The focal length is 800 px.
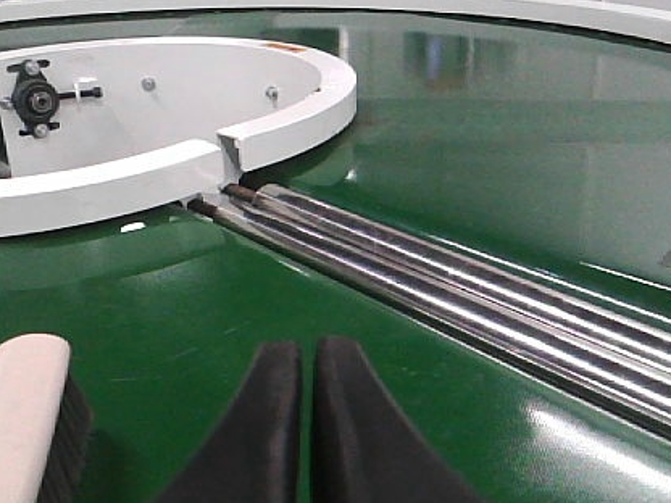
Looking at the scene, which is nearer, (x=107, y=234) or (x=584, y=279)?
(x=584, y=279)

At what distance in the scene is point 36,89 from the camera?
3.411 ft

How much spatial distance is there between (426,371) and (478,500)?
0.348 meters

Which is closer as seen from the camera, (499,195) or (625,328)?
(625,328)

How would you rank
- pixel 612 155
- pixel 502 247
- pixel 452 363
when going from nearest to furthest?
pixel 452 363 < pixel 502 247 < pixel 612 155

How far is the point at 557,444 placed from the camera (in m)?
0.370

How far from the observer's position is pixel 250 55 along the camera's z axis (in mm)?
1040

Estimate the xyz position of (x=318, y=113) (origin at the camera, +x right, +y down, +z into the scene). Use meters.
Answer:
(-0.016, -0.129, 0.738)

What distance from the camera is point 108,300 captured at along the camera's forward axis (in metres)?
0.502

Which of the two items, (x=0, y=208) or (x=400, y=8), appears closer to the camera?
(x=0, y=208)

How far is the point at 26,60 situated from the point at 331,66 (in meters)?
0.433

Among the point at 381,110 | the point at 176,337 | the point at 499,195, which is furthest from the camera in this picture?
the point at 381,110

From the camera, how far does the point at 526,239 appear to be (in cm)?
57.4

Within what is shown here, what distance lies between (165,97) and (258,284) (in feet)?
2.178

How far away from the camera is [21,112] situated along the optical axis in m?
1.047

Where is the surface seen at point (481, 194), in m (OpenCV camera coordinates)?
(0.118, -0.047, 0.649)

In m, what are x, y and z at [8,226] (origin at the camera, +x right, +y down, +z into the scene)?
(-0.239, -0.018, 0.579)

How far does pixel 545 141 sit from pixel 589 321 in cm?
33.4

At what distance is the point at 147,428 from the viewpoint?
0.390 m

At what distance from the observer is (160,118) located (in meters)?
1.113

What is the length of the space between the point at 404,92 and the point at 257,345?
1.869 feet

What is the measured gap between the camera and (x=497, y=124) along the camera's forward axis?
815 millimetres

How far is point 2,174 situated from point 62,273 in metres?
0.606
